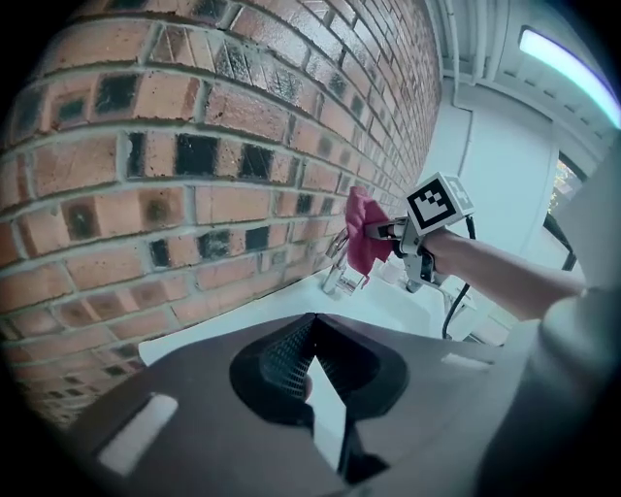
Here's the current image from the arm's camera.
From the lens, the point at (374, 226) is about 26.2 cm away.
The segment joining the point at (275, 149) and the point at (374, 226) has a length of 21.2 cm.
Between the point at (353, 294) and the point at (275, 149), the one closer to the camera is the point at (275, 149).
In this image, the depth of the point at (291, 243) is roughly 31.7 cm.
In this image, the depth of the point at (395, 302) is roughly 54.4 cm.
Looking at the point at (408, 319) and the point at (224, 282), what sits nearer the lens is the point at (224, 282).
